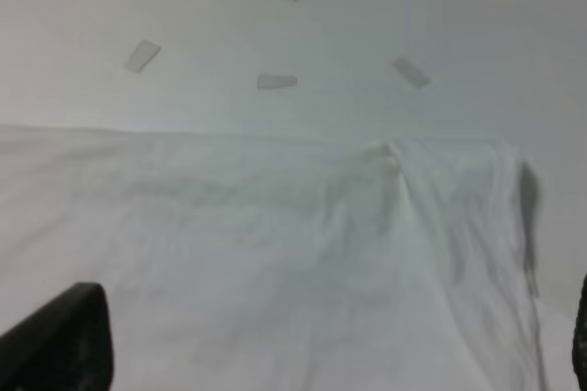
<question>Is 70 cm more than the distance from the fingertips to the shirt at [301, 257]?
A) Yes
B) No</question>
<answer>A</answer>
